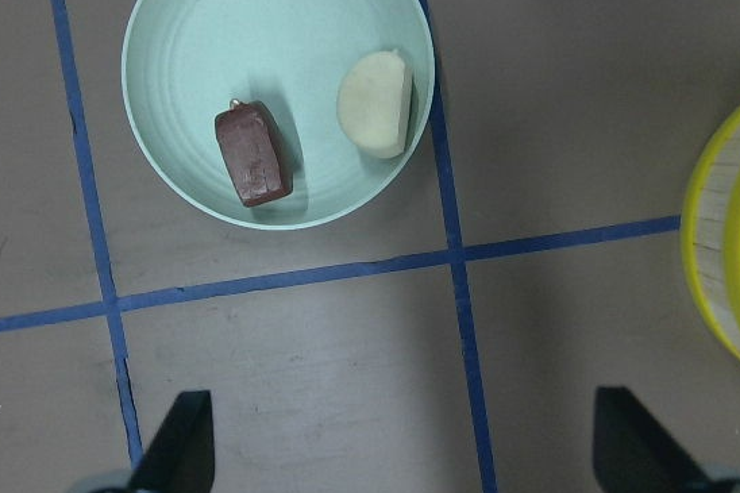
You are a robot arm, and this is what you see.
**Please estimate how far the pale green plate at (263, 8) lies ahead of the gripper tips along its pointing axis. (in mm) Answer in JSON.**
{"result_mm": 273}

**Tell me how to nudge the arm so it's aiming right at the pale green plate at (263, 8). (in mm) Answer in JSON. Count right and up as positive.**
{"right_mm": -70, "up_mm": 143}

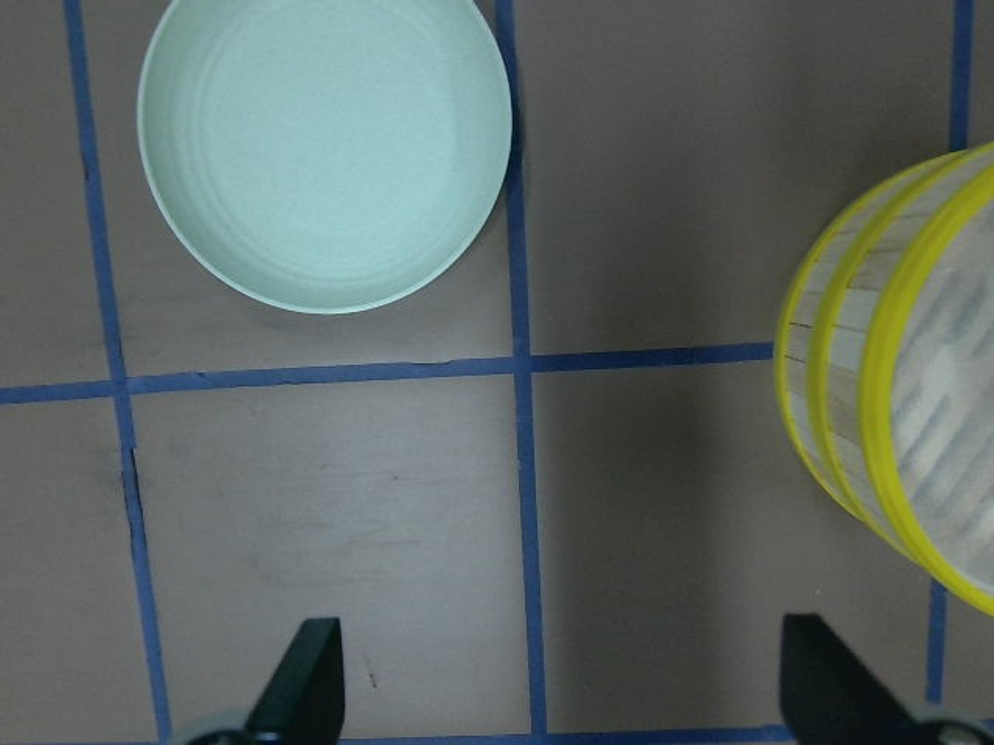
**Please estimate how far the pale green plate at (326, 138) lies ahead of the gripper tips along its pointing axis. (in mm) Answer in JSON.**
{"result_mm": 261}

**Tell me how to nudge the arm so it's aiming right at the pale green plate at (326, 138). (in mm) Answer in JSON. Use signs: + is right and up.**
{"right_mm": -110, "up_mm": 164}

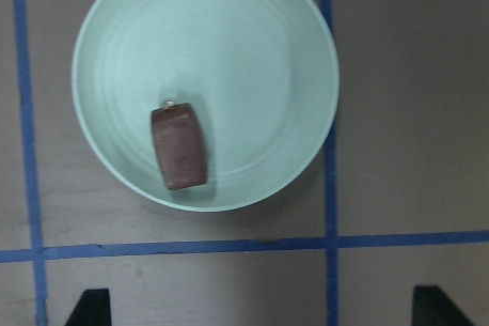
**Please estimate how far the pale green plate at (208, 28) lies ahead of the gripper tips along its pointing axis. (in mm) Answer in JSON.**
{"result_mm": 244}

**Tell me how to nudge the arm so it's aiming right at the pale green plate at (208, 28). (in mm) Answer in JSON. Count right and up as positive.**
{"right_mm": -21, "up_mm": 106}

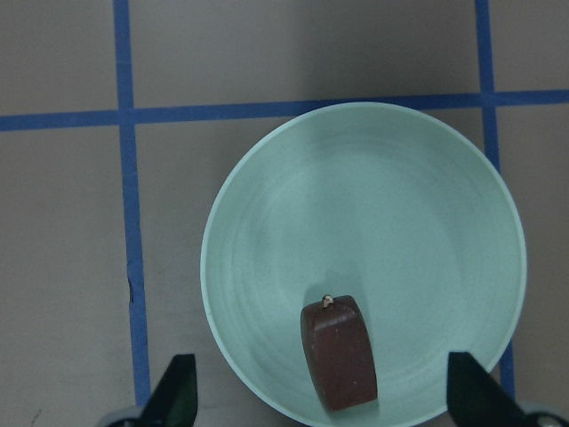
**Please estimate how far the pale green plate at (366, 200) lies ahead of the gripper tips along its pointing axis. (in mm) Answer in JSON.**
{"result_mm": 116}

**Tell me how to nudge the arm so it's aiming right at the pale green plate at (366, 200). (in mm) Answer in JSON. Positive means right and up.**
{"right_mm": 40, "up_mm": 55}

